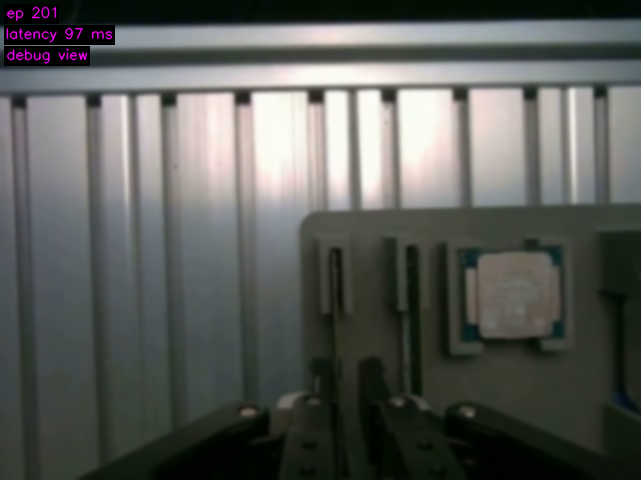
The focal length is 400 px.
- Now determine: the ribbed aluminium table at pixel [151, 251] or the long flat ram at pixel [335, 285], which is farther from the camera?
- The ribbed aluminium table, I'd say.
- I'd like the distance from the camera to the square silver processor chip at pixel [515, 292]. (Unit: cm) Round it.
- Approximately 19 centimetres.
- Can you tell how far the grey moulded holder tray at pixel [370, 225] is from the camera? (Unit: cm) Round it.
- Roughly 21 centimetres from the viewpoint.
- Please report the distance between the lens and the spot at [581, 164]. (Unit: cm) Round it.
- Close to 22 centimetres.
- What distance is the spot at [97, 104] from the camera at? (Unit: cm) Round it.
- Estimated at 21 centimetres.
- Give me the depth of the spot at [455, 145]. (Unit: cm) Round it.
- I'd say 22 centimetres.
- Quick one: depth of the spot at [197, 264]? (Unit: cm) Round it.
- Somewhere near 21 centimetres.
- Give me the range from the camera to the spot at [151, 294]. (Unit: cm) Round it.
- Depth: 21 centimetres.
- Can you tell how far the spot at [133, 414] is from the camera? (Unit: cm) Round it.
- 21 centimetres, roughly.
